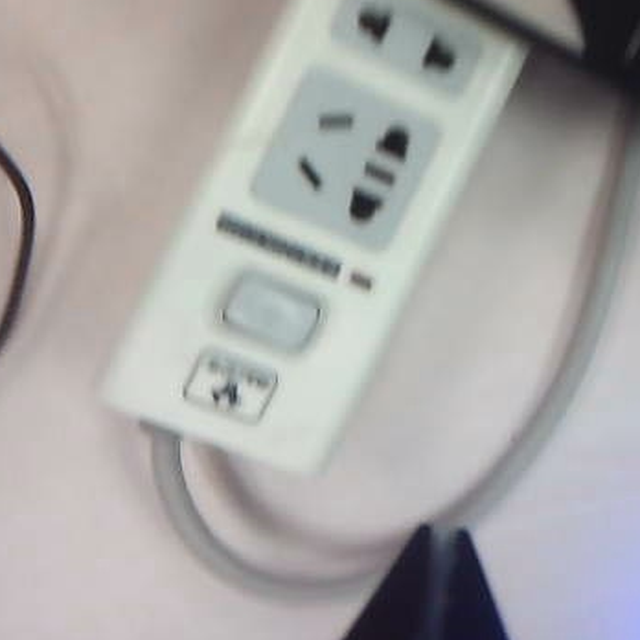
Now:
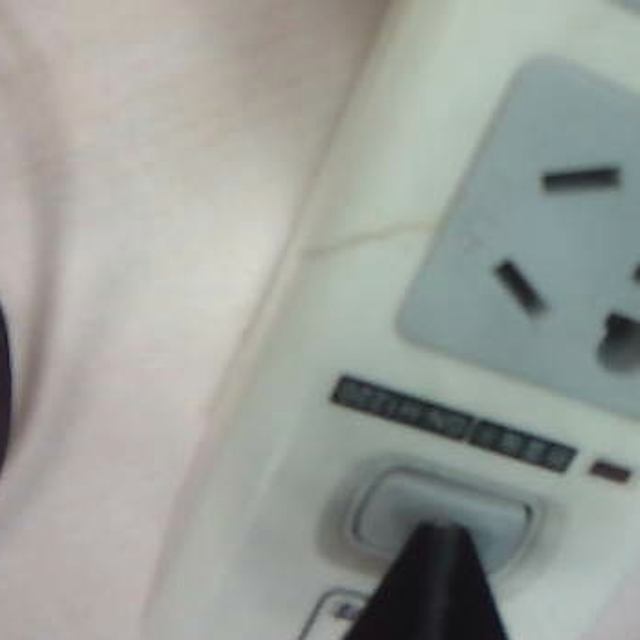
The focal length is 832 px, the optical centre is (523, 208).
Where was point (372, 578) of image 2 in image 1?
[233, 344]
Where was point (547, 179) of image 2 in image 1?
[320, 121]
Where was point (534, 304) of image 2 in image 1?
[317, 182]
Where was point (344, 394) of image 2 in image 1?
[222, 224]
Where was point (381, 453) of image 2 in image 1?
[240, 260]
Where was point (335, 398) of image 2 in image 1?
[218, 226]
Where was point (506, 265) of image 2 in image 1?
[303, 160]
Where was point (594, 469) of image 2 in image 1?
[352, 279]
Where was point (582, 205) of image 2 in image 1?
[337, 133]
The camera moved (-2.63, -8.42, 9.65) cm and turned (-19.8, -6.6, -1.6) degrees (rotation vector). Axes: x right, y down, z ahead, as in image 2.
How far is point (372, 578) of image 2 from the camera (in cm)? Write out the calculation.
In image 1: (233, 344)
Lens distortion: small
With the camera's turn undone = (233, 344) rotated by (19.8, 6.6, 1.6) degrees = (337, 47)
Parallax in y = 47 - 578 = -531 px
Pixels from centre = 47 - 208 = -161 px
Depth = (focal length · move down - pixels from centre · move ahead) / parallax = (832 · (-8.42) - (-161) · 9.65) / (-531) = (-7005.44 - (-1553.65)) / (-531) = -5451.79 / (-531) = 10.3 cm
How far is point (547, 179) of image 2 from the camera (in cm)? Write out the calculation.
In image 1: (320, 121)
Lens distortion: small
With the camera's turn undone = (320, 121) rotated by (19.8, 6.6, 1.6) degrees = (411, -193)
Parallax in y = -193 - 179 = -372 px
Pixels from centre = -193 - 208 = -401 px
Depth = (focal length · move down - pixels from centre · move ahead) / parallax = (832 · (-8.42) - (-401) · 9.65) / (-372) = (-7005.44 - (-3869.65)) / (-372) = -3135.79 / (-372) = 8.4 cm
